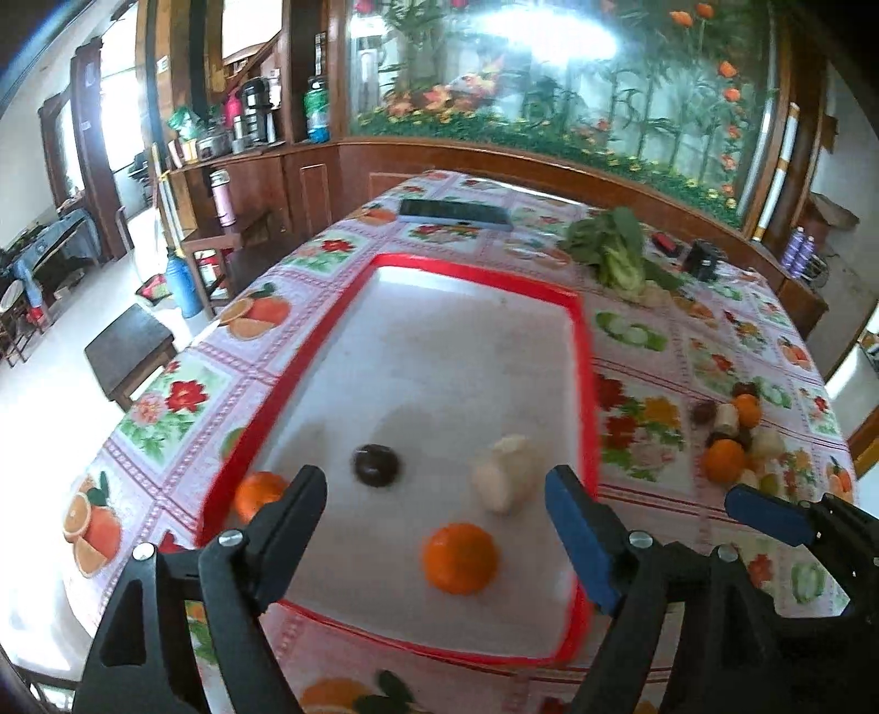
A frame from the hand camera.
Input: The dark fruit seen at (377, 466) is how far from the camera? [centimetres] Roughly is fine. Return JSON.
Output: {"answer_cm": 18}
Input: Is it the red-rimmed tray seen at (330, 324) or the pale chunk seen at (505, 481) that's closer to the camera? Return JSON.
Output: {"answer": "pale chunk"}
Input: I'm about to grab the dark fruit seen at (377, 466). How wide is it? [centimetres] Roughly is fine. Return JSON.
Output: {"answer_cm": 3}
